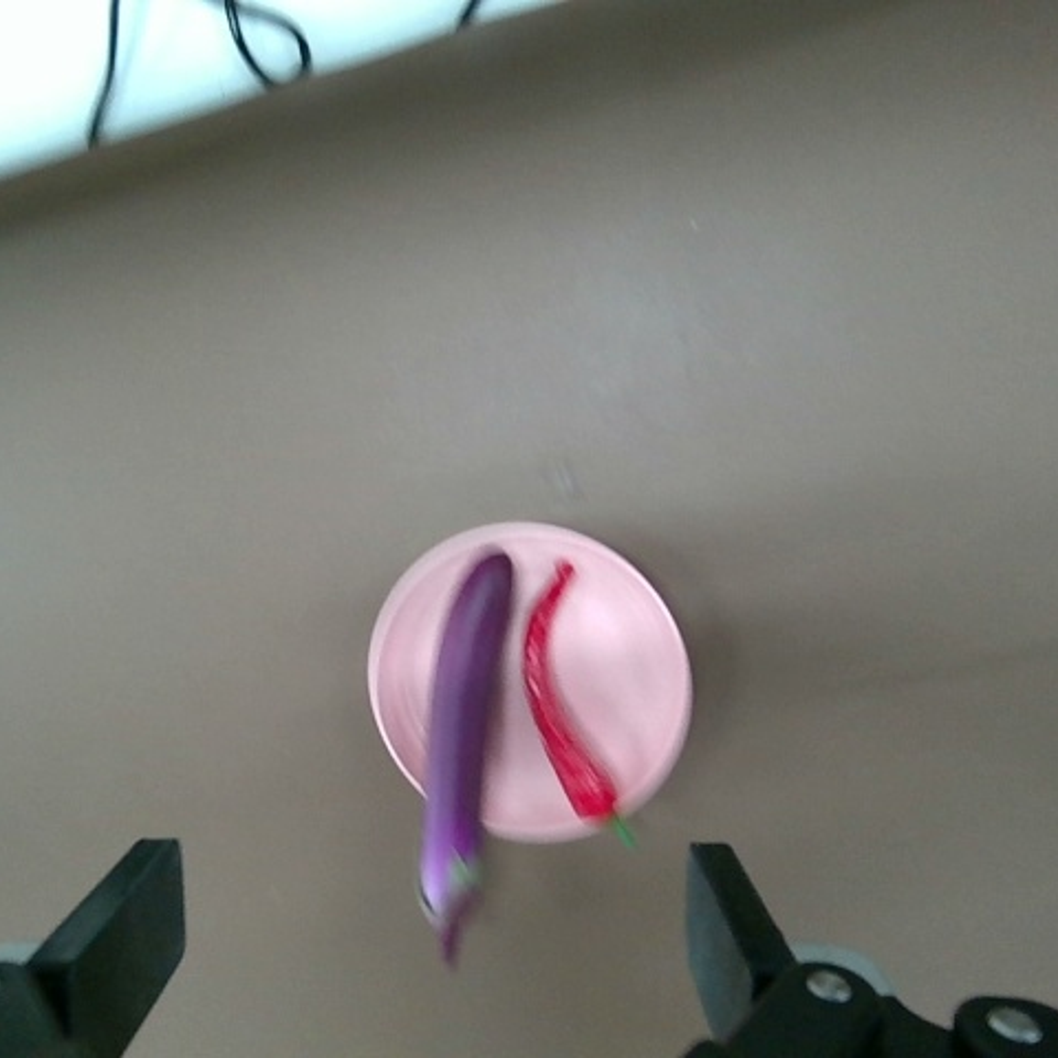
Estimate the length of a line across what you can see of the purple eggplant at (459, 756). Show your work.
True size ≈ 22.9 cm
Edge pixels: (439, 938), (481, 557)
Size in the image = √((481 - 439)² + (938 - 557)²) = 383 px
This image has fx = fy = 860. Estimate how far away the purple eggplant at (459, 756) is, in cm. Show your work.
Depth = focal length × true size / size in the image = 860 × 22.9 / 383 = 51.4 cm
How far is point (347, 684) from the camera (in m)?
0.569
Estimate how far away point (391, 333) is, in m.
0.538
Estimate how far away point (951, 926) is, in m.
0.530
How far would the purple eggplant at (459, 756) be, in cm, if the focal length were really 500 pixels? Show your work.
Depth = focal length × true size / size in the image = 500 × 22.9 / 383 = 29.9 cm
